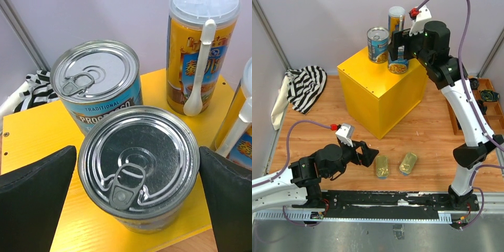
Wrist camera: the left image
I want to know the distance between the gripper fingertips and the wide silver-topped can at 138,163. Reply in plain English.
The gap from the gripper tips to the wide silver-topped can at 138,163 is around 0.4 inches.

How far should the hand move laterally to line up with the blue-labelled can at 96,86? Reply in plain English.
The left/right displacement of the blue-labelled can at 96,86 relative to the tool tip is 1.5 inches to the left.

Would the blue-labelled can at 96,86 remain out ahead of the end effector after it moves 3.4 inches forward?
No.

